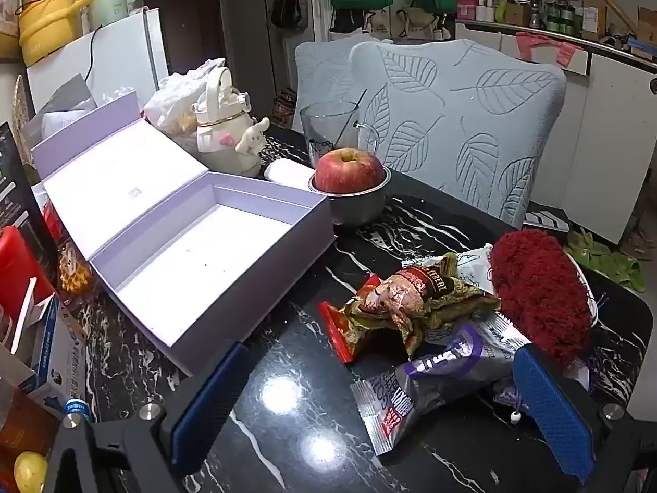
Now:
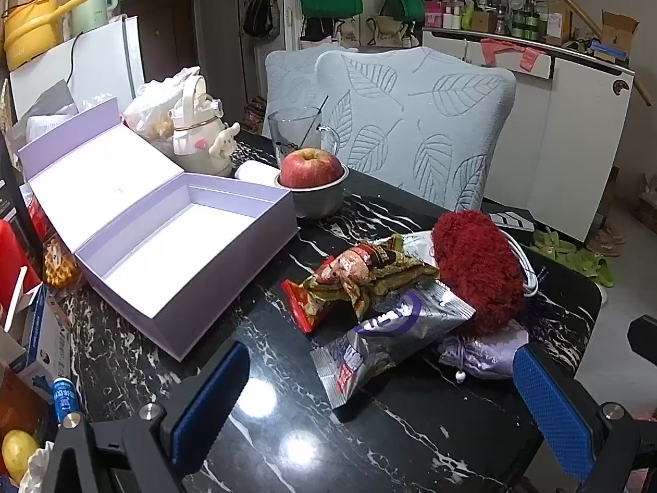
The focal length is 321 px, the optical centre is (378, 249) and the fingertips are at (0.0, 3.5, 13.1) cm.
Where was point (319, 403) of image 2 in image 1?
[359, 444]
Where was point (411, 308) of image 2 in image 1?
[471, 348]
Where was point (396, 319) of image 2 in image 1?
[453, 360]
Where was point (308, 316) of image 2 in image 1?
[348, 345]
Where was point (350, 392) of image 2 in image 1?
[397, 439]
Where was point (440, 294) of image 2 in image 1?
[501, 328]
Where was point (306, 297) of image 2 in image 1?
[347, 324]
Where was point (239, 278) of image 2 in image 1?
[270, 295]
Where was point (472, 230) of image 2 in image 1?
[541, 257]
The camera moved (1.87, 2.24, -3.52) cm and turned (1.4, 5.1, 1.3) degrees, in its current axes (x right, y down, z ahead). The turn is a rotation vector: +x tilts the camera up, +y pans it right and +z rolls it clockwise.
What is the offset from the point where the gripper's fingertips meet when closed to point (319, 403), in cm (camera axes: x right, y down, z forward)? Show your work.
In image 1: (359, 444)
Lens distortion: too large to triangulate
Depth ≈ 22.3 cm
Right of the camera ≈ -4.6 cm
Down from the camera ≈ 11.7 cm
Offset = (right, down, depth) - fingertips = (-4.6, 11.7, 22.3) - (0.0, 3.5, 13.1) = (-4.6, 8.2, 9.2) cm
Between the fingers? no
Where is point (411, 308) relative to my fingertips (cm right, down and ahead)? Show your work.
In image 1: (471, 348)
Lens distortion: too large to triangulate
Depth ≈ 22.2 cm
Right of the camera = (x - centre x) × depth / focal length = (411 - 378) × 22.2 / 321 = 2.3 cm
Down from the camera = (y - centre y) × depth / focal length = (308 - 249) × 22.2 / 321 = 4.1 cm
Offset = (right, down, depth) - fingertips = (2.3, 4.1, 22.2) - (0.0, 3.5, 13.1) = (2.3, 0.6, 9.1) cm
Between the fingers? no
